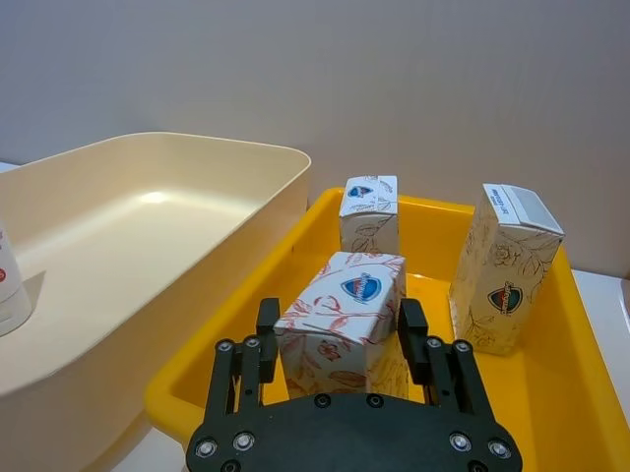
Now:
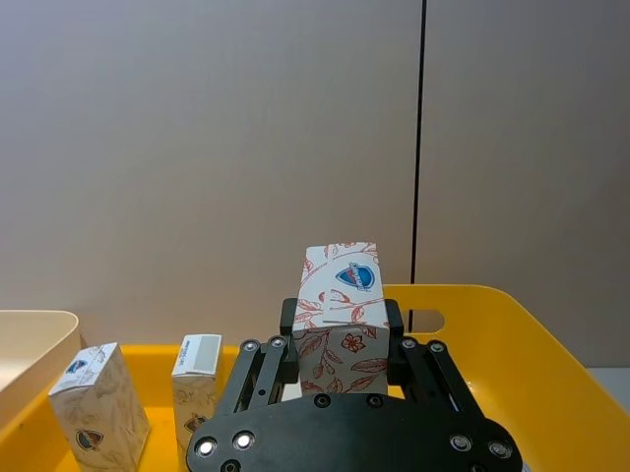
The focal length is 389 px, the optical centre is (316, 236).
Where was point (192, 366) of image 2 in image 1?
[526, 217]
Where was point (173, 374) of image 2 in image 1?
[500, 223]
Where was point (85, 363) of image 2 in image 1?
[370, 190]
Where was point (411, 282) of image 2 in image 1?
out of view
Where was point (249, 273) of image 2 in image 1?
[545, 126]
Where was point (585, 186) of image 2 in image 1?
out of view
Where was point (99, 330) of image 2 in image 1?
[325, 178]
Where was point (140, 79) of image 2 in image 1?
out of view
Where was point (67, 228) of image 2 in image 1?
[315, 41]
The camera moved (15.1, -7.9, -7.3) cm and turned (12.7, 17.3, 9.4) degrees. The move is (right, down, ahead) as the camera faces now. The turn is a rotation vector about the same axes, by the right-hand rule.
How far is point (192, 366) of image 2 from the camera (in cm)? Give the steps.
Match in image 1: (526, 217)
Lens distortion: small
With the camera's turn undone = (526, 217) rotated by (-12.7, -17.3, -9.4) degrees = (394, 280)
Shift in x = 394 − 192 = 202 px
Pixels from centre = 394 − 316 = 78 px
Depth = (focal length × move right − pixels from centre × move ahead) / shift = (389 × 15.1 − 78 × (-7.3)) / 202 = (5873.9 − (-569.4)) / 202 = 6443.3 / 202 = 31.9 cm
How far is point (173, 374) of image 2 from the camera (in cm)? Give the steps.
Match in image 1: (500, 223)
Lens distortion: small
With the camera's turn undone = (500, 223) rotated by (-12.7, -17.3, -9.4) degrees = (375, 289)
Shift in x = 375 − 173 = 202 px
Pixels from centre = 375 − 316 = 59 px
Depth = (focal length × move right − pixels from centre × move ahead) / shift = (389 × 15.1 − 59 × (-7.3)) / 202 = (5873.9 − (-430.7)) / 202 = 6304.6 / 202 = 31.2 cm
